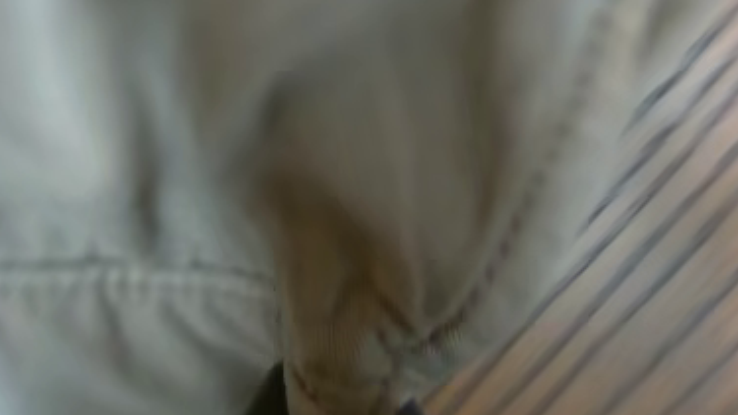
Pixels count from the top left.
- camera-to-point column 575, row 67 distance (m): 0.09
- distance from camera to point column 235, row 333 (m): 0.10
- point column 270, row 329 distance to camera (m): 0.10
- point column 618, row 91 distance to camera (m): 0.09
